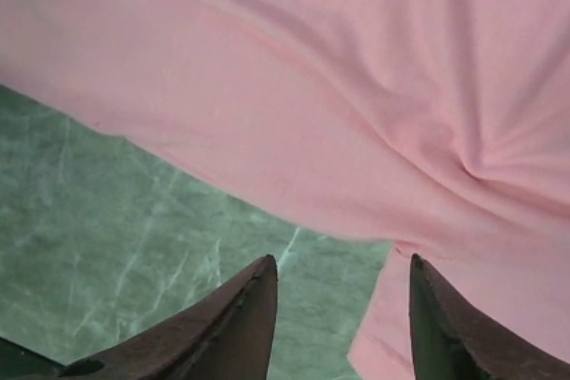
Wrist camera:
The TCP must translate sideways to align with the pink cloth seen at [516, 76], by 2.8 in to the right.
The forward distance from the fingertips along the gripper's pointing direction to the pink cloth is 4.2 in.
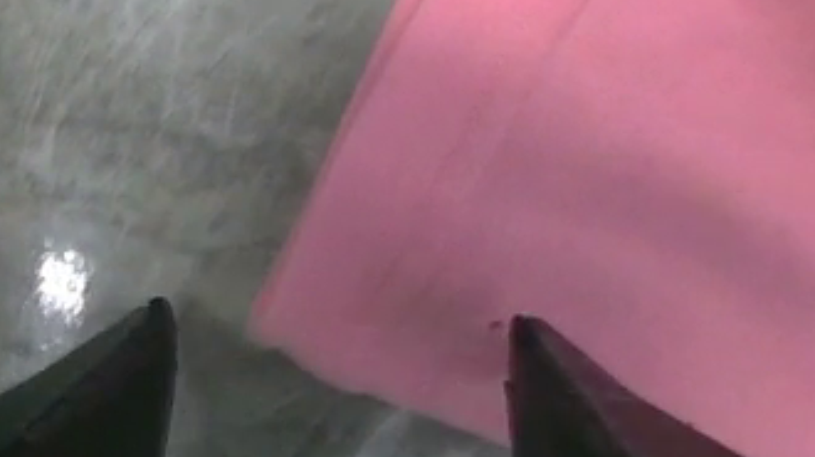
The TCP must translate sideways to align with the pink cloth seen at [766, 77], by 2.8 in to the right.
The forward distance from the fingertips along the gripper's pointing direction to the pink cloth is 1.6 in.
